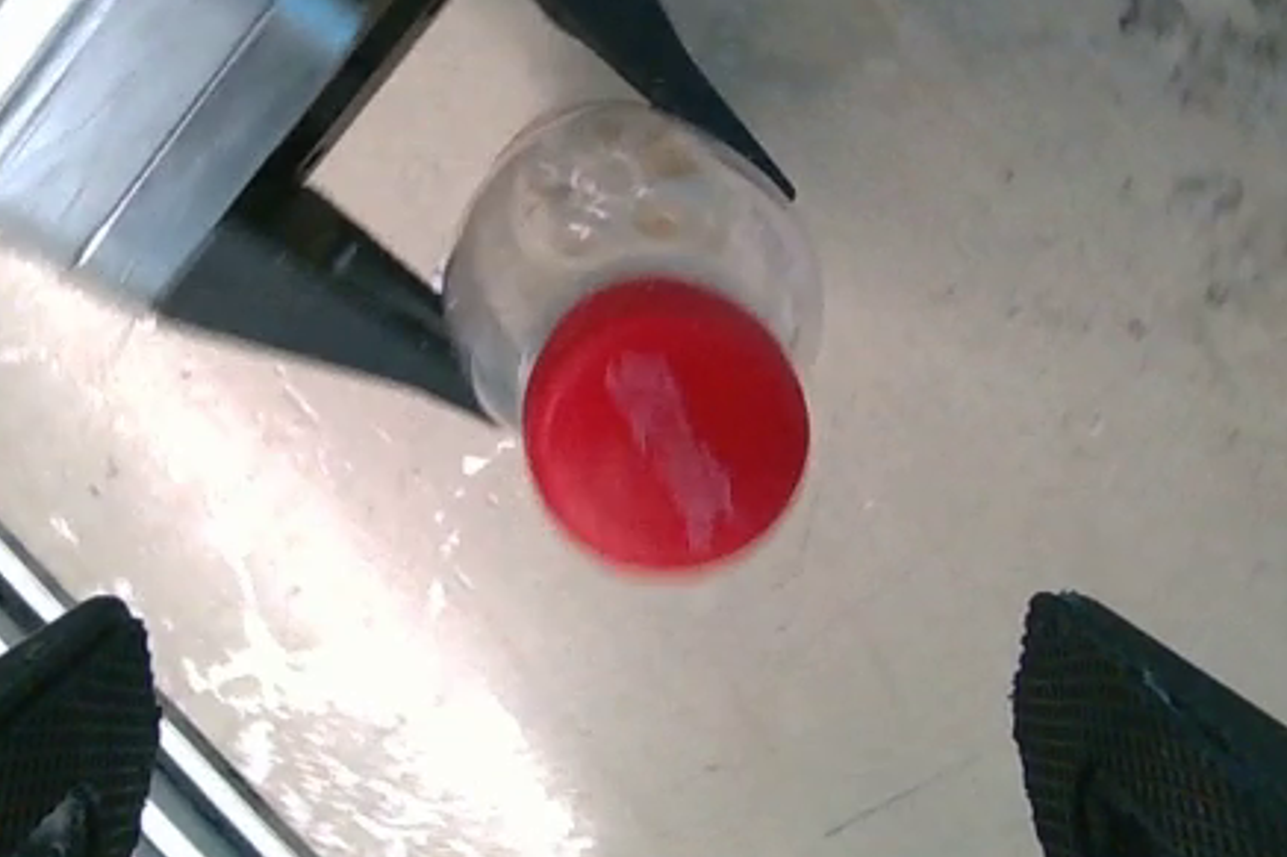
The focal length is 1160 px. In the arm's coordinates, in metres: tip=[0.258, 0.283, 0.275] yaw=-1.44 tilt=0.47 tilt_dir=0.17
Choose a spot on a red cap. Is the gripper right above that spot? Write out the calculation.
Red cap: at (664, 401)
Spot straight below the gripper: (594, 554)
Gap right in the image ≈ 0.008 m
Gap up in the image ≈ 0.017 m
Image right, in the arm's axes = (cos(yaw), sin(yaw)) = (cos(-1.44), sin(-1.44)) = (0.130, -0.991)
Image up, in the arm's axes = (-sin(yaw), cos(yaw)) = (0.991, 0.130)
Move = gap right · image right + gap up · image up = 0.008 · (0.130, -0.991) + 0.017 · (0.991, 0.130) = (0.018, -0.006) m
Target = tip + move = (0.258, 0.283) + (0.018, -0.006) = (0.276, 0.277) m
Distance to move = √(0.018² + (-0.006)²) = 0.019 m
Lined up (within 0.02 m)? 0.019 < 0.02, so yes
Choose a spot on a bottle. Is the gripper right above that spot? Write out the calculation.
Bottle: at (643, 343)
Spot straight below the gripper: (594, 554)
Gap right in the image ≈ 0.006 m
Gap up in the image ≈ 0.023 m
Image right, in the arm's axes = (cos(yaw), sin(yaw)) = (cos(-1.44), sin(-1.44)) = (0.130, -0.991)
Image up, in the arm's axes = (-sin(yaw), cos(yaw)) = (0.991, 0.130)
Move = gap right · image right + gap up · image up = 0.006 · (0.130, -0.991) + 0.023 · (0.991, 0.130) = (0.024, -0.003) m
Target = tip + move = (0.258, 0.283) + (0.024, -0.003) = (0.282, 0.280) m
Distance to move = √(0.024² + (-0.003)²) = 0.024 m
Lined up (within 0.02 m)? 0.024 ≥ 0.02, so no
